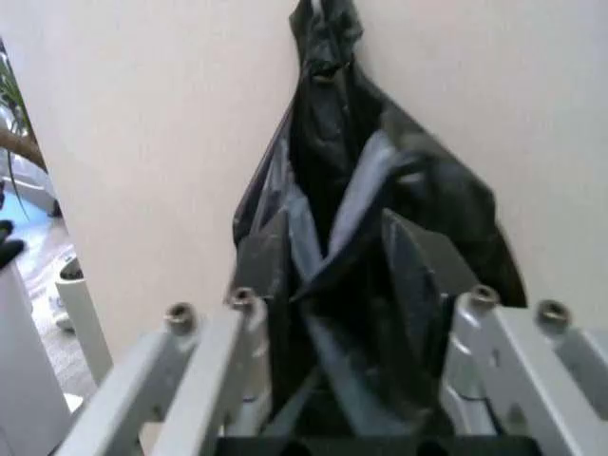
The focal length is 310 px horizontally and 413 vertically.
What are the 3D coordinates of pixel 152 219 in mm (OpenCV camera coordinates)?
(-229, -9, 474)

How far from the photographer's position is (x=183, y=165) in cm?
42.4

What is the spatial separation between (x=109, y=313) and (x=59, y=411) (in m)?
0.745

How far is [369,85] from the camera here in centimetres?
29.8

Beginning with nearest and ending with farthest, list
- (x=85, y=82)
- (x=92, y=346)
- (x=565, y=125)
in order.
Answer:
(x=565, y=125)
(x=85, y=82)
(x=92, y=346)

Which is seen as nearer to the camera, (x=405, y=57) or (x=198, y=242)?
(x=405, y=57)

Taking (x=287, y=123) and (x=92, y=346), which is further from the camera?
(x=92, y=346)

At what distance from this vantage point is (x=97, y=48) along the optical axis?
41.8 centimetres

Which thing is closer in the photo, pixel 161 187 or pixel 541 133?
pixel 541 133

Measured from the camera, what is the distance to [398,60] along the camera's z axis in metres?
0.300

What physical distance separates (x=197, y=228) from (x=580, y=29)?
17.50 inches

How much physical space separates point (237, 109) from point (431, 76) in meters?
0.216

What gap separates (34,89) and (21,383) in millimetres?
837

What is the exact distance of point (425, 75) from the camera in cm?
29.6

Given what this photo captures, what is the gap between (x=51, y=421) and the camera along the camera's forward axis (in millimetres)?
1021

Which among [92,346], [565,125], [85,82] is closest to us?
[565,125]

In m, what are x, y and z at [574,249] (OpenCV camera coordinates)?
(0.262, 0.016, 0.292)

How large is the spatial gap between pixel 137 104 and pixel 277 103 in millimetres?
211

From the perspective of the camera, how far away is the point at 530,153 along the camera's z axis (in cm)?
28.4

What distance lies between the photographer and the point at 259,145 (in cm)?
37.6

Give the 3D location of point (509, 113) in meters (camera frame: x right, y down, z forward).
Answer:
(0.191, -0.078, 0.281)

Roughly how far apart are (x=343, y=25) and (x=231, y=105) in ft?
0.514

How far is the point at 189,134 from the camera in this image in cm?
40.6
